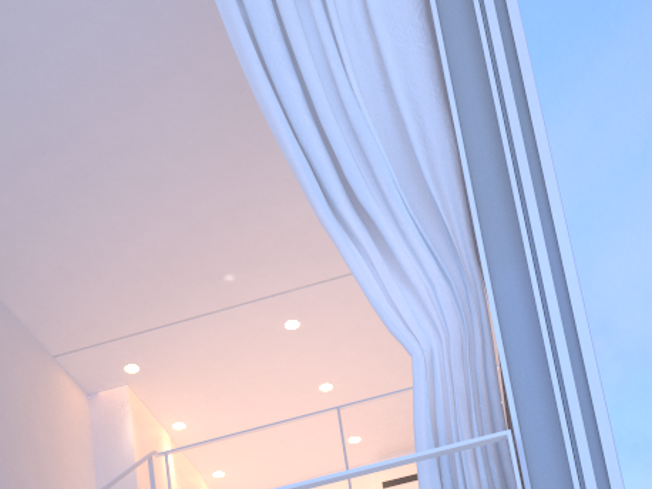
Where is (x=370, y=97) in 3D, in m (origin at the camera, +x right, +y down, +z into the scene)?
(0.10, -0.27, 2.74)

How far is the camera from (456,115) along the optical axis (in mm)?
2443

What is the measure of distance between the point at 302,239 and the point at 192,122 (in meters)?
0.63

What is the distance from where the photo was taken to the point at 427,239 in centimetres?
245

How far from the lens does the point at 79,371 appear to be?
4936mm

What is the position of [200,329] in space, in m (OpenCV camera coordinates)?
(-0.48, 0.31, 4.82)

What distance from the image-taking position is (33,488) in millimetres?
4240

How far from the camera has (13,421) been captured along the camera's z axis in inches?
169

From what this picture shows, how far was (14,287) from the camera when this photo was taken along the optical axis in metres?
4.53

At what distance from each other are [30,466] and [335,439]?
1665 millimetres

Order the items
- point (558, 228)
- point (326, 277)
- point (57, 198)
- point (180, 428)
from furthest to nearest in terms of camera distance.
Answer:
point (180, 428) → point (326, 277) → point (57, 198) → point (558, 228)

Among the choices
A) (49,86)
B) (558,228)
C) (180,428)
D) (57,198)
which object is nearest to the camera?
(558,228)

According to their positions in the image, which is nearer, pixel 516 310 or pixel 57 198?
pixel 516 310

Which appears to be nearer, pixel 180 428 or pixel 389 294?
pixel 389 294

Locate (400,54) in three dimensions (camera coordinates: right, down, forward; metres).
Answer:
(0.15, -0.35, 2.71)

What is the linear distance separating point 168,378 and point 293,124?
2532 millimetres

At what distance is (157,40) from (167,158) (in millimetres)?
426

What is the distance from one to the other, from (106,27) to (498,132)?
1.62 metres

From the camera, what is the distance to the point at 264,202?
14.3ft

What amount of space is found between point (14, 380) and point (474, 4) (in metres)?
2.48

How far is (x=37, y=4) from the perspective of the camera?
12.2 ft

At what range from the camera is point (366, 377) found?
17.1ft

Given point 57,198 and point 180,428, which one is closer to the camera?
point 57,198
